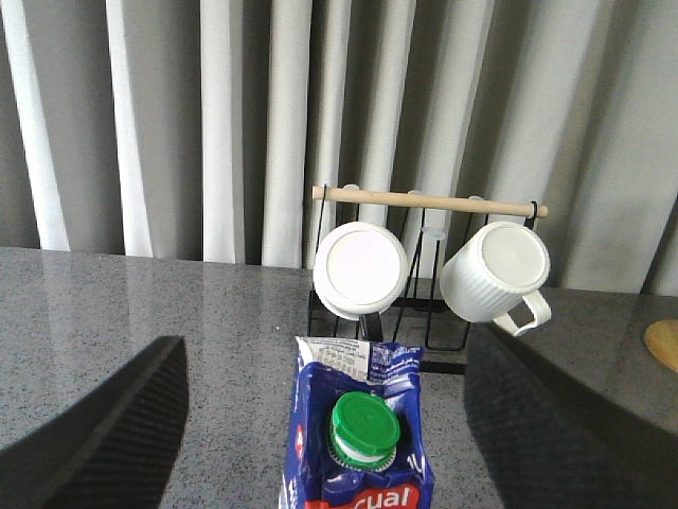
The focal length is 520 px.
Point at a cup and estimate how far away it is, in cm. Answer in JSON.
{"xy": [500, 269], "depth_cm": 48.6}
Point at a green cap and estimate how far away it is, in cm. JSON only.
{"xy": [366, 428], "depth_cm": 22.1}
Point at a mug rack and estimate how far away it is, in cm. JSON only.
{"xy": [368, 328], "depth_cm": 48.9}
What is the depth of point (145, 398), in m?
0.088
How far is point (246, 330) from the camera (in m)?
0.596
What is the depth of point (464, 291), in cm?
52.3
